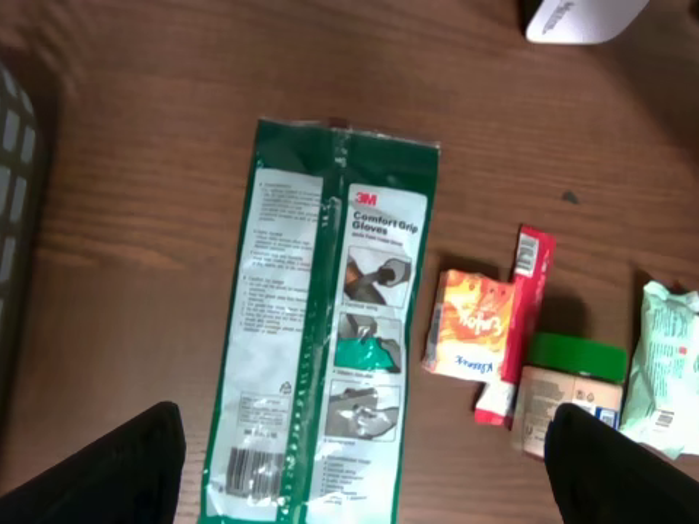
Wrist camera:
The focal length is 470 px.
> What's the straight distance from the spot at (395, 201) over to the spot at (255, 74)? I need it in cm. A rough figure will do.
Around 14 cm.
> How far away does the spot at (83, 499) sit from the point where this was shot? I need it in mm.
It's about 67 mm away.
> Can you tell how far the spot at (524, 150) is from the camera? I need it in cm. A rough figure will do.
It's roughly 39 cm from the lens.
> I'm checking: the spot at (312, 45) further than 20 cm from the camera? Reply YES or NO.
YES
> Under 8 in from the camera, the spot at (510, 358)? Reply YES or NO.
NO
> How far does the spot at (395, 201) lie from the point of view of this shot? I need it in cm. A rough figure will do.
It's about 35 cm away.
